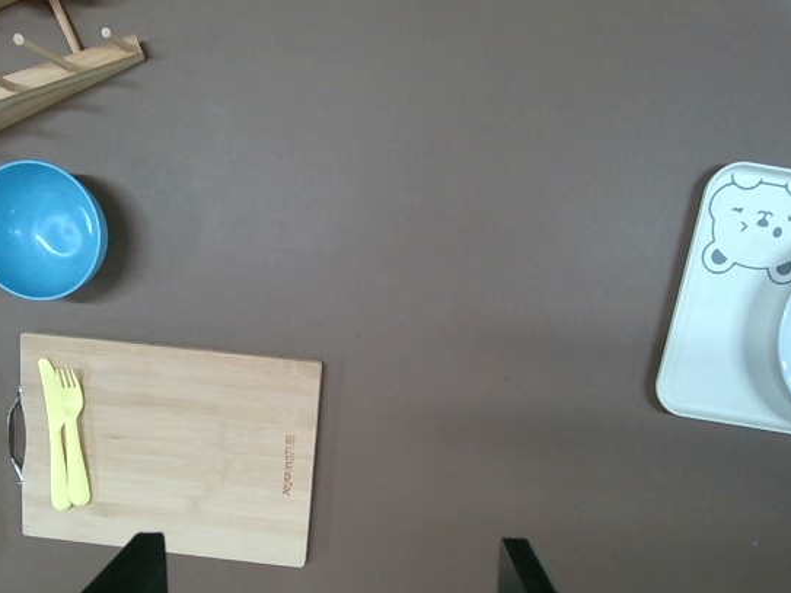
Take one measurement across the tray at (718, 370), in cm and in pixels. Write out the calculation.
Actual size: about 26.8 cm
Edges: (740, 424), (782, 168)
Size in the image = sqrt((782 - 740)^2 + (424 - 168)^2) = 259 px
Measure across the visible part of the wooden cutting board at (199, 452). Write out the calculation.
Actual size: about 32.4 cm
Edges: (27, 436), (313, 464)
Size in the image = sqrt((313 - 27)^2 + (464 - 436)^2) = 287 px
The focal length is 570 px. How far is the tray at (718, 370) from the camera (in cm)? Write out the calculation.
Distance from the camera = focal length * actual size / size in the image = 570 * 26.8 / 259 = 59.0 cm
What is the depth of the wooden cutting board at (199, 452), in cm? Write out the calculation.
Distance from the camera = focal length * actual size / size in the image = 570 * 32.4 / 287 = 64.3 cm
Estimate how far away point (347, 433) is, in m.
0.629
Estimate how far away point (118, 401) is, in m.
0.618
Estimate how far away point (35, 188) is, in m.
0.568
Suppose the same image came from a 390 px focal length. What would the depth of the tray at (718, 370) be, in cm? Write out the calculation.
Distance from the camera = focal length * actual size / size in the image = 390 * 26.8 / 259 = 40.4 cm
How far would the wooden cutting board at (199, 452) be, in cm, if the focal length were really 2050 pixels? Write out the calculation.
Distance from the camera = focal length * actual size / size in the image = 2050 * 32.4 / 287 = 231.4 cm
